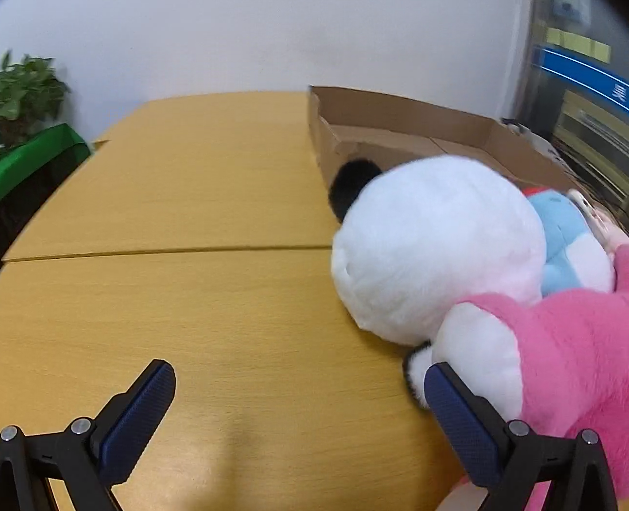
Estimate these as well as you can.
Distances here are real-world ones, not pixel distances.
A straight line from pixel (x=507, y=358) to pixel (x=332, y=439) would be 12 centimeters long.
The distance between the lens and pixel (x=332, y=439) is 16 centimeters.
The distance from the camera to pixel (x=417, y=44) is 77 centimeters.
